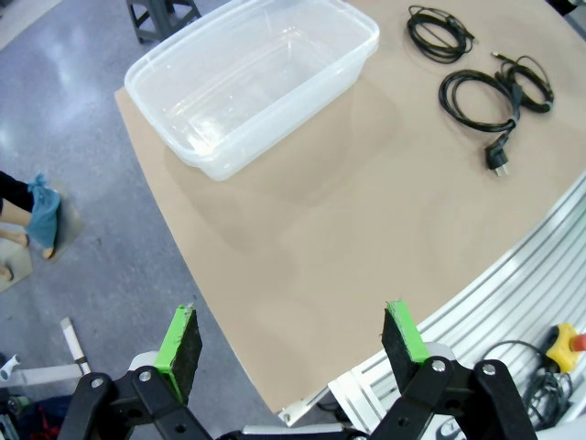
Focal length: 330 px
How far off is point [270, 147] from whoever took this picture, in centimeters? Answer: The camera is 47.2 cm from point [270, 147].
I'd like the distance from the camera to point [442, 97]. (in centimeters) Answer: 49.6 cm or so.
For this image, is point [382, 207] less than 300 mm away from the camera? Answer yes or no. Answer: No.
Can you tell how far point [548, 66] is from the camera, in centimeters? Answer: 53.8 cm.
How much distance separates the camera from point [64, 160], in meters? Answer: Point [64, 160] sits about 1.527 m away.
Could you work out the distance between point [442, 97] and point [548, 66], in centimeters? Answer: It comes to 37.8 cm.
